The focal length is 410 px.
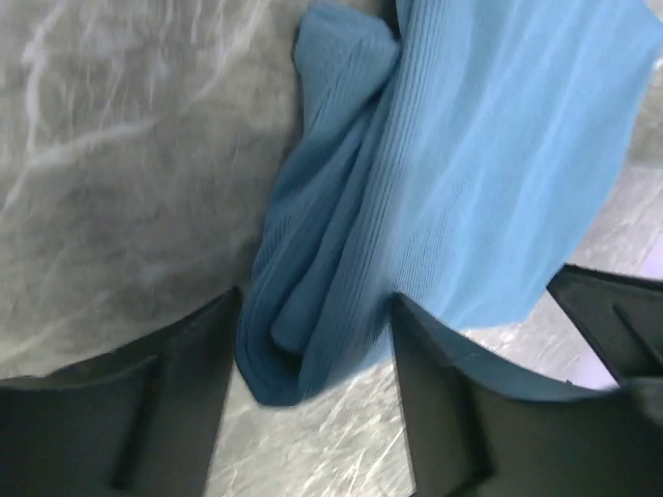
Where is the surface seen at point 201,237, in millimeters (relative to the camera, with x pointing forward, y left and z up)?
(131, 42, 4)

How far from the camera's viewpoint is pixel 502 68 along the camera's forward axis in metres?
0.14

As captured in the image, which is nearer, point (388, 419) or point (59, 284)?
point (59, 284)

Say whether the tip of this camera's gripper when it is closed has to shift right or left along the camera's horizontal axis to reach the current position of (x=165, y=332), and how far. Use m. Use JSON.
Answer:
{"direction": "left", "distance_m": 0.034}

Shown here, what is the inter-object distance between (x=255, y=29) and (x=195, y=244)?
2.61 inches

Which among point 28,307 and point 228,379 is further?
point 228,379

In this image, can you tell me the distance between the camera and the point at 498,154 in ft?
0.55

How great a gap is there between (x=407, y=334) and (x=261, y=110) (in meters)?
0.08

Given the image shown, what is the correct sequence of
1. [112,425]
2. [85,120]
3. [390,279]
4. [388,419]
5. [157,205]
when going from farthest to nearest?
[388,419] > [390,279] > [157,205] > [85,120] > [112,425]

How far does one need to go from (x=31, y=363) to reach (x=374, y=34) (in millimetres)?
136

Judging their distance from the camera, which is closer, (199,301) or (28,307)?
(28,307)

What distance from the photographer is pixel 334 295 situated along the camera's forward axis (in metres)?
0.13

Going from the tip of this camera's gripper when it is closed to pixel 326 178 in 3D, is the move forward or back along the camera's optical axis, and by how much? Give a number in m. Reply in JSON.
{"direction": "back", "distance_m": 0.025}

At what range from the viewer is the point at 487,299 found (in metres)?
0.21

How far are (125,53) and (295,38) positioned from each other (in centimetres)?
4.7

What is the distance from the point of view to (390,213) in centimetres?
12.7

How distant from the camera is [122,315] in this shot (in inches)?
5.03

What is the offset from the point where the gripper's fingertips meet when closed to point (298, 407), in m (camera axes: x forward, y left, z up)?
(0.067, 0.011, -0.066)

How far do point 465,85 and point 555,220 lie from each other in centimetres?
12.4

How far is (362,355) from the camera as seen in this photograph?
14.5cm

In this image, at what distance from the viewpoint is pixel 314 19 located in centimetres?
11.4

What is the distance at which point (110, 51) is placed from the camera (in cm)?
9.3

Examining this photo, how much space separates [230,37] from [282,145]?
1.40 inches

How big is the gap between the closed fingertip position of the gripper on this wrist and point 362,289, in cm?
2.5

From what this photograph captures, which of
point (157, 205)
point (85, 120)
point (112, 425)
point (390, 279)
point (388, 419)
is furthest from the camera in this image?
point (388, 419)

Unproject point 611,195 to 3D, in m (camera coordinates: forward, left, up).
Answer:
(0.352, -0.247, 0.049)

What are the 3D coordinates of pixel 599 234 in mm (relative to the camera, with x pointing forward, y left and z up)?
(385, -258, 16)
